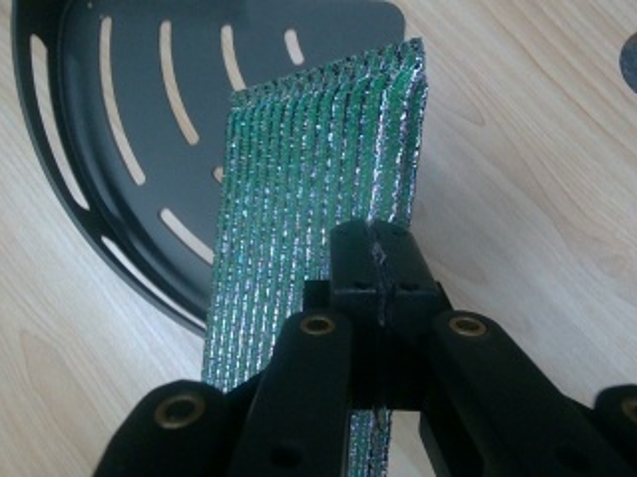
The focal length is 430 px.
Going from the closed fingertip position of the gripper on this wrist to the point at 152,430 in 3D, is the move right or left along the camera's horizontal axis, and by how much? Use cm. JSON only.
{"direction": "left", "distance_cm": 3.1}

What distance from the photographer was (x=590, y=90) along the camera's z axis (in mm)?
248

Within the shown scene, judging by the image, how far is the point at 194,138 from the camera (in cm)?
26.4

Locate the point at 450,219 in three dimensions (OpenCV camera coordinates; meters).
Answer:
(0.075, -0.011, 0.244)

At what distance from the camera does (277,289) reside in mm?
144

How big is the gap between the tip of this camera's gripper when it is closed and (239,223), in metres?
0.064

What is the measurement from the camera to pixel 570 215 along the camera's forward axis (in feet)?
0.783

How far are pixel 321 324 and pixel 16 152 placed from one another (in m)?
0.284

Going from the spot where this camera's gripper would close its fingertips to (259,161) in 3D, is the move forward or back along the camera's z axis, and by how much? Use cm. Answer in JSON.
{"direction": "forward", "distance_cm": 4.1}

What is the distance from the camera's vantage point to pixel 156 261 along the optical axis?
25.3cm

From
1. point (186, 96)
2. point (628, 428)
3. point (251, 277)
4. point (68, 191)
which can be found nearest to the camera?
point (628, 428)

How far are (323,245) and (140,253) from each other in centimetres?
16.2

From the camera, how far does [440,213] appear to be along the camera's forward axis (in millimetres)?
245

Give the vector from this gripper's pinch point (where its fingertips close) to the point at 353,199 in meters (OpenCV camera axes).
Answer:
(0.000, -0.017, 0.008)

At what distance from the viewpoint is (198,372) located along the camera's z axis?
243 mm

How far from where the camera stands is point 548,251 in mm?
237

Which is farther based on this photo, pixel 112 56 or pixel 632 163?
pixel 112 56

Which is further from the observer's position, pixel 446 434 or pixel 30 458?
pixel 30 458

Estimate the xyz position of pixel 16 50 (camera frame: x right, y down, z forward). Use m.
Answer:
(-0.169, -0.106, 0.243)

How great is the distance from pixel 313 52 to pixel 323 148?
0.163 metres

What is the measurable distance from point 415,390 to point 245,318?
0.090m

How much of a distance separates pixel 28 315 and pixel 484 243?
0.269 metres

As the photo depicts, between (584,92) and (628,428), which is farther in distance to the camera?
(584,92)

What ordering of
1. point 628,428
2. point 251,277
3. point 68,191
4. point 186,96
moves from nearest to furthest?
point 628,428, point 251,277, point 68,191, point 186,96

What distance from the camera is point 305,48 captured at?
10.49 inches

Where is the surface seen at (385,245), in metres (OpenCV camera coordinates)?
(0.015, 0.002, 0.095)

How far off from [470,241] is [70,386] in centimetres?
24.3
